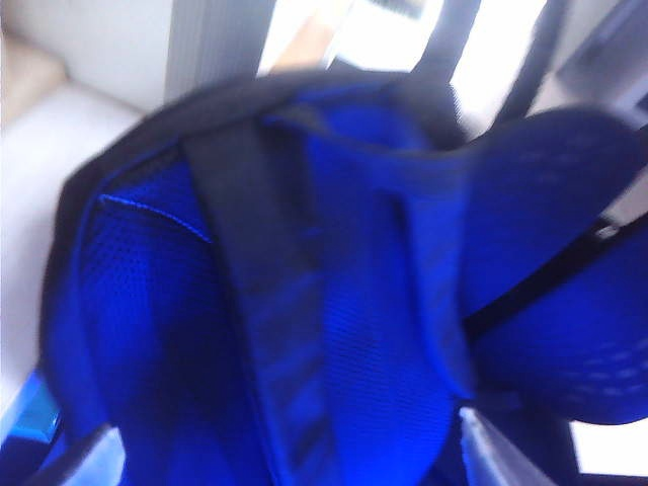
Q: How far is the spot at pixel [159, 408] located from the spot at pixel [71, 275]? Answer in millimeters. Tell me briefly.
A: 81mm
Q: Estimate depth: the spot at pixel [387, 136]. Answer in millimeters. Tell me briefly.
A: Estimated at 251mm.
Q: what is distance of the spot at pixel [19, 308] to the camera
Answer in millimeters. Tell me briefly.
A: Around 221mm.
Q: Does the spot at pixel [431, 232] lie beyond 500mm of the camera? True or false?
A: false
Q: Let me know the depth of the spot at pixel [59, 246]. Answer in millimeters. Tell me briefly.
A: Somewhere near 180mm.
